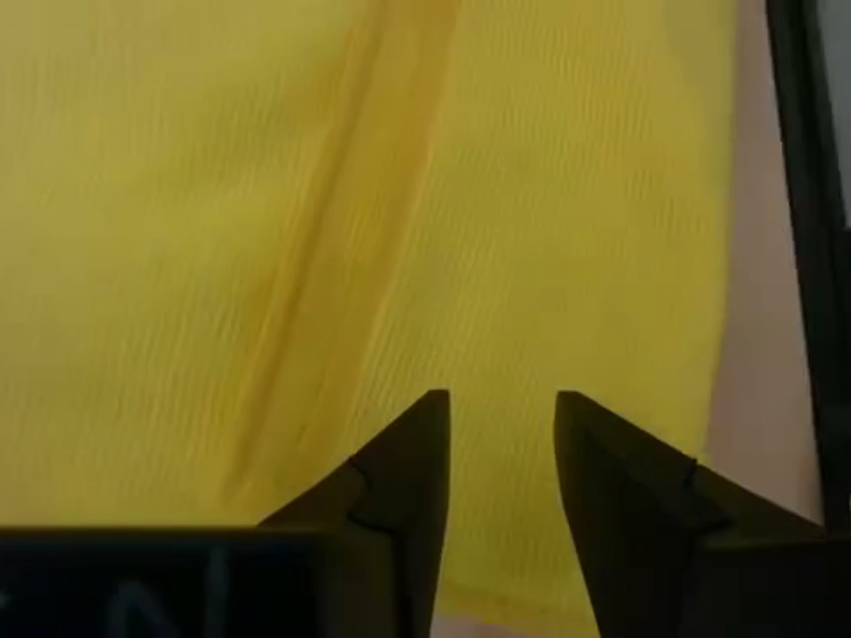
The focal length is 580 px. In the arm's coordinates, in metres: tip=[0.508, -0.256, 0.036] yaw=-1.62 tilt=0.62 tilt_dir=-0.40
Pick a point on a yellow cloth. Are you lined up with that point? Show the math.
Yellow cloth: at (268, 213)
Where the gripper would land if lowered straight down: (475, 431)
Offset right in the picture ~ -0.049 m
Offset up in the picture ~ 0.049 m
Picture right, in the arm's axes = (cos(yaw), sin(yaw)) = (cos(-1.62), sin(-1.62)) = (-0.049, -0.999)
Picture up, in the arm's axes = (-sin(yaw), cos(yaw)) = (0.999, -0.049)
Move = offset right * picture right + offset up * picture up = -0.049 * (-0.049, -0.999) + 0.049 * (0.999, -0.049) = (0.051, 0.047) m
New position = tip + move = (0.508, -0.256) + (0.051, 0.047) = (0.559, -0.209) m
Distance to move = sqrt(0.051**2 + 0.047**2) = 0.069 m
Lined up (within 0.02 m)? 0.069 >= 0.02, so no
